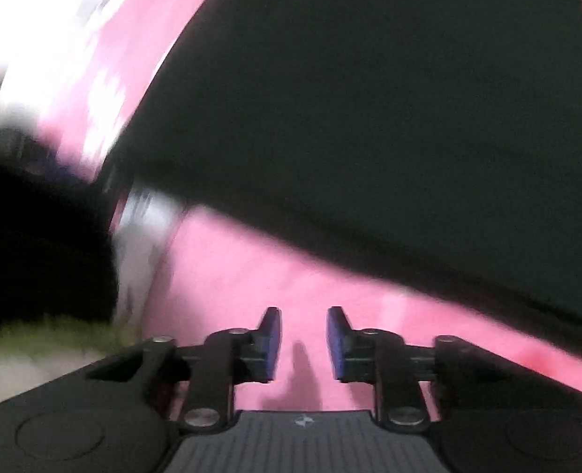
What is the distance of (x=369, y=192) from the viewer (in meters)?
0.211

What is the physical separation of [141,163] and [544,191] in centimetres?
33.1

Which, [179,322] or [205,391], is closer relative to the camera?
[205,391]

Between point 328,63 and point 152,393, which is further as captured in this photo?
point 328,63

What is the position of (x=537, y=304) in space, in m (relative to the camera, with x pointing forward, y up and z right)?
(0.155, -0.038, 0.134)

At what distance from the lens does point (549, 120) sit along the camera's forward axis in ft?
0.563

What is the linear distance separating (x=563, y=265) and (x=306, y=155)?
178 millimetres

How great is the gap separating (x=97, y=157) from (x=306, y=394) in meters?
0.334

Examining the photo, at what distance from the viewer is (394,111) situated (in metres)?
0.217

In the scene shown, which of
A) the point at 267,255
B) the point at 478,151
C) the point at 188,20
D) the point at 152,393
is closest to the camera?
the point at 152,393

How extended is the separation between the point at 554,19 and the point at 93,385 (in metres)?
0.359

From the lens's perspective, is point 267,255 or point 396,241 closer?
point 396,241

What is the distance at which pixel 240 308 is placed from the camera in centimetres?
23.5

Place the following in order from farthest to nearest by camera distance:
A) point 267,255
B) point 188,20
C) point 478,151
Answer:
point 188,20 > point 267,255 > point 478,151

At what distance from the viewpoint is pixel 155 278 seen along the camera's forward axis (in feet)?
0.932

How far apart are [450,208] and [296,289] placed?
0.107m

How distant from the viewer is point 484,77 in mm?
197

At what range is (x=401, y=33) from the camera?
234 millimetres

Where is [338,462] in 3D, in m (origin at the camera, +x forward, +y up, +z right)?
(0.046, -0.035, 0.007)

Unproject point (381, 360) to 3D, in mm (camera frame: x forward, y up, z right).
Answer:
(81, -31, 22)

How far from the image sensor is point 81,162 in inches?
14.28

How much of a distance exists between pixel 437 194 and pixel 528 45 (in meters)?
0.153

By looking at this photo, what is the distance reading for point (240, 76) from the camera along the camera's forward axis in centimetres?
28.3
